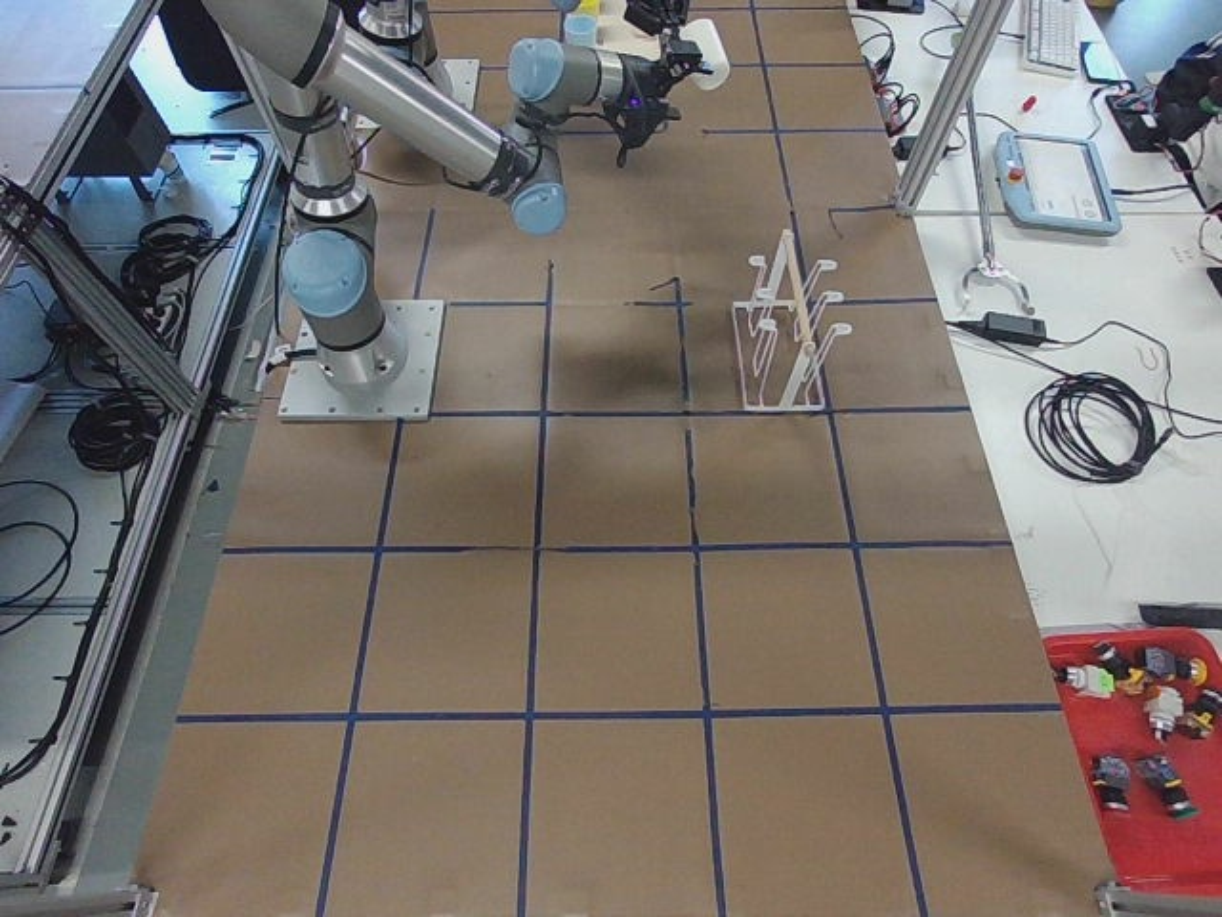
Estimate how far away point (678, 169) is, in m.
1.483
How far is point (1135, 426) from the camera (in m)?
1.240
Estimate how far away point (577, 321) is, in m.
1.275
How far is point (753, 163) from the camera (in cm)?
149.0
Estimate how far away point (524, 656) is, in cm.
98.3
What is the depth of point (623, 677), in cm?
97.2
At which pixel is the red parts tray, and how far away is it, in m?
(1144, 703), 1.001 m
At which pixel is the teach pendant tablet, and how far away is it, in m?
(1060, 184), 1.524 m
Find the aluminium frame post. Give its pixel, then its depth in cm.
(980, 37), 109.9 cm
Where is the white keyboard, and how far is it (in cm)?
(1051, 39), 176.5 cm
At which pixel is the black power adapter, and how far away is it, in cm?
(1022, 329), 134.2 cm
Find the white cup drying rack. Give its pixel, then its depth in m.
(799, 346), 1.025 m
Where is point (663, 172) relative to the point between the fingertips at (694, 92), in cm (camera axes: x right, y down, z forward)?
-2.3, -0.6, 34.5
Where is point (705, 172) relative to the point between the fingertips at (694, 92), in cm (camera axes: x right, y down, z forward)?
6.5, -0.5, 34.3
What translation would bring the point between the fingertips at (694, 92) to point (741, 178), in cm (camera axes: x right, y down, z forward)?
13.9, 1.1, 33.2
